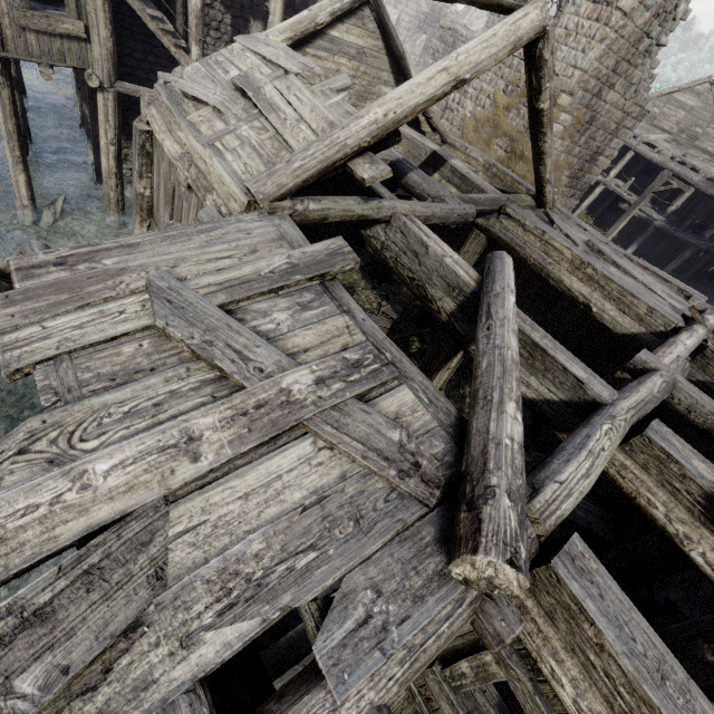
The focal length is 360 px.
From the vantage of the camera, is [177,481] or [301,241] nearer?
[177,481]

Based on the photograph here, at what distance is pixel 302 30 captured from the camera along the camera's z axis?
7629 mm

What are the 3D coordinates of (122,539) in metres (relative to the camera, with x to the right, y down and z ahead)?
(-1.40, 1.08, 2.12)

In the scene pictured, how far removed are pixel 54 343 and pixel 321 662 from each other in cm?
308

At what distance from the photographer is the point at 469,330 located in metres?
5.33

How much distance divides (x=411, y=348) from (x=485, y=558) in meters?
9.24

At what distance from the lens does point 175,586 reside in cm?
209

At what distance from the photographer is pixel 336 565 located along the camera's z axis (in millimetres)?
2320

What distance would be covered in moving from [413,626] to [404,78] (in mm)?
12115

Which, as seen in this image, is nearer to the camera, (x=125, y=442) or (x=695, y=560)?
(x=125, y=442)

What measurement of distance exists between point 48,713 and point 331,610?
1.42 m

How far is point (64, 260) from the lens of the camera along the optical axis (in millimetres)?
3588

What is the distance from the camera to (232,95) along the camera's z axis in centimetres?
612

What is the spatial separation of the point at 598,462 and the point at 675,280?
8.01m

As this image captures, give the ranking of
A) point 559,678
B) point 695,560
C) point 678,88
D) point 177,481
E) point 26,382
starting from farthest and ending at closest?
point 678,88 → point 26,382 → point 695,560 → point 559,678 → point 177,481

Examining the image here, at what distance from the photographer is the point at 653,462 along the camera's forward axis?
13.3 feet

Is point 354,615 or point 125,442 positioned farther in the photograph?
point 125,442

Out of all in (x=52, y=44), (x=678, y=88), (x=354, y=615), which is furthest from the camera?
(x=678, y=88)

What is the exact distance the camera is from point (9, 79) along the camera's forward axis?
9141mm

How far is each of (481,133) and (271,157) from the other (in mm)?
15337

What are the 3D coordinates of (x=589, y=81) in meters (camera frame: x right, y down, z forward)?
(8.82, -10.43, 13.54)

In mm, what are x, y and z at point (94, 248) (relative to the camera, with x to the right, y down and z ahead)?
(-2763, -1144, 3754)

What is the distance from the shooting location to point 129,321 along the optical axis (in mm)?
3162
